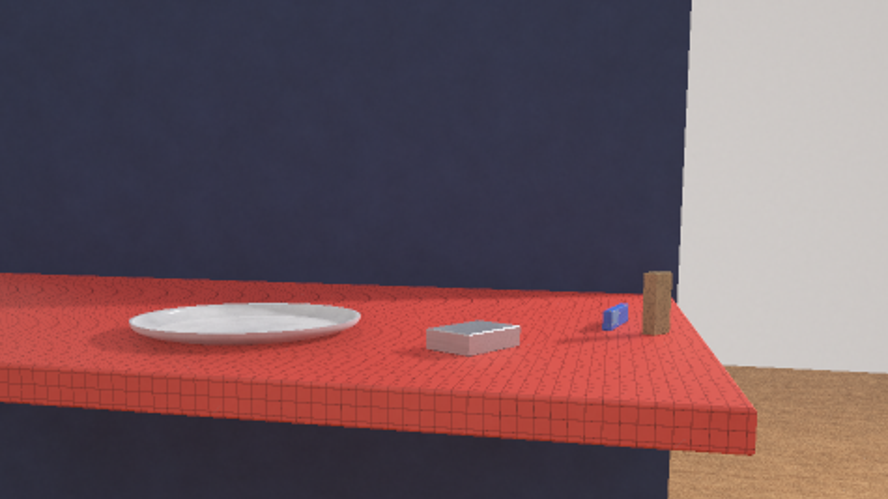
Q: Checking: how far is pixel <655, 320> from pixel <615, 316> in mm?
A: 52 millimeters.
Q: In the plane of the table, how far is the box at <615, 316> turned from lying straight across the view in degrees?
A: 63 degrees.
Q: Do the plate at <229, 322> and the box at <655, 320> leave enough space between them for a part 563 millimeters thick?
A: No.
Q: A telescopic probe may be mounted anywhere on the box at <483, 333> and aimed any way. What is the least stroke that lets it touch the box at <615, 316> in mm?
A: 131 millimeters.
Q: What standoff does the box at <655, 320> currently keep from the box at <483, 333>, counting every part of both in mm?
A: 146 millimeters.
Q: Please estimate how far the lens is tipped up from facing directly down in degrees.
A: 88 degrees.
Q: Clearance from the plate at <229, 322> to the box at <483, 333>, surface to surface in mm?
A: 88 millimeters.
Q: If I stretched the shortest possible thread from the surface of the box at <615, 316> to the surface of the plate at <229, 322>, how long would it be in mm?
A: 243 millimeters.
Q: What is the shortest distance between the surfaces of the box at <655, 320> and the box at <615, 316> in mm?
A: 31 millimeters.
